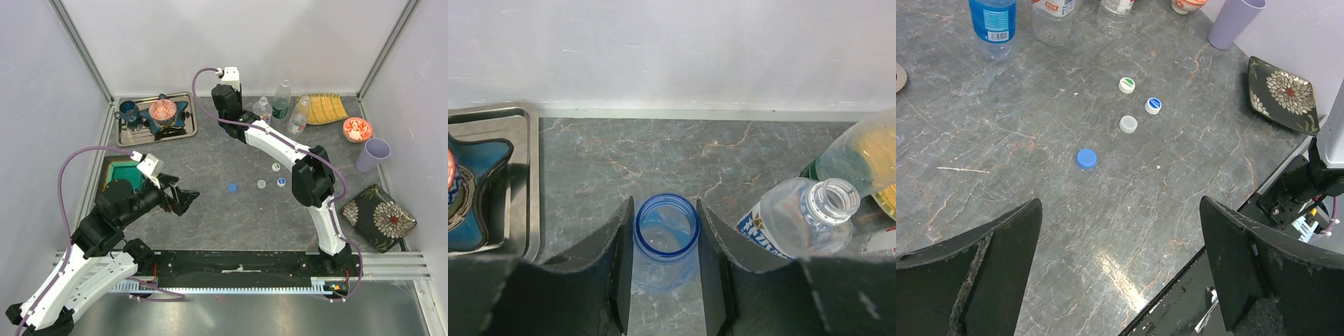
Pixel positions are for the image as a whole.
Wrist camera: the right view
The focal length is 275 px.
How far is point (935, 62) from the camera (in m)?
0.452
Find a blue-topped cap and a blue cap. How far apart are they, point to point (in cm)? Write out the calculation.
Blue-topped cap: at (1153, 105), depth ≈ 53.4 cm
Blue cap: at (1086, 158), depth ≈ 44.5 cm
Offset across the image ≈ 16.0 cm
Depth offset = 53.4 - 44.5 = 8.9 cm
Straight-line distance = √(offset across the image² + depth offset²) = √(16.0² + 8.9²) = 18.3 cm
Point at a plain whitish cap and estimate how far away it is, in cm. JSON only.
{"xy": [1127, 125], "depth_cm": 50.0}
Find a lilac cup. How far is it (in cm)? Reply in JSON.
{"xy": [1236, 21], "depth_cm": 63.3}
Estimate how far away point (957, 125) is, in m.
0.417
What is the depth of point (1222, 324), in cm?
39.9
